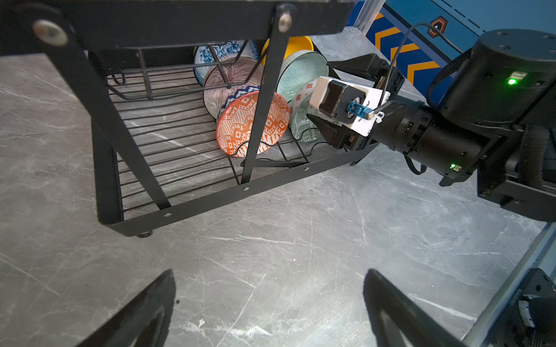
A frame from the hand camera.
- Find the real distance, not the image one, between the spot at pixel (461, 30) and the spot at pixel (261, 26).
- About 27.5 in.
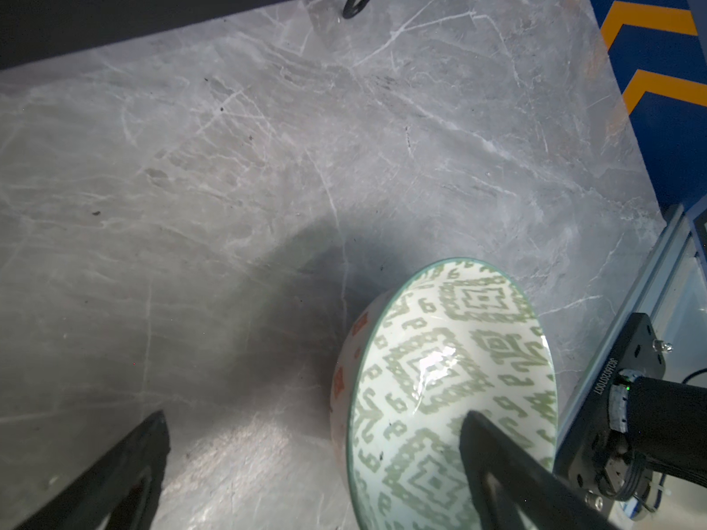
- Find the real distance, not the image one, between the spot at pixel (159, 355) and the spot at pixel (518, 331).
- About 6.6 in.
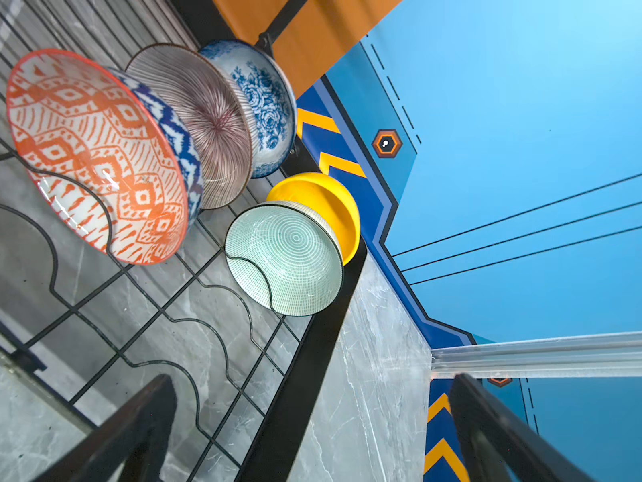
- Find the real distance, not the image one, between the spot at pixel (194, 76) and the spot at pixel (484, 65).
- About 13.3 in.
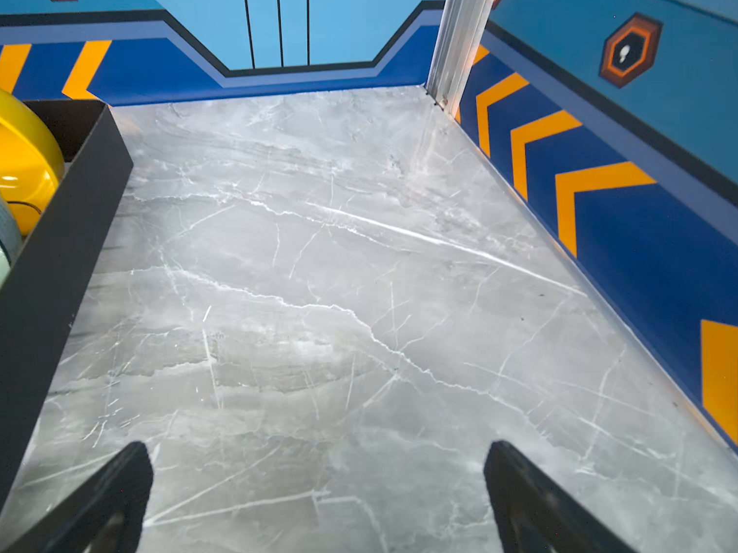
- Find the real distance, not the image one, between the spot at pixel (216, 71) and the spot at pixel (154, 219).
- About 9.6 in.
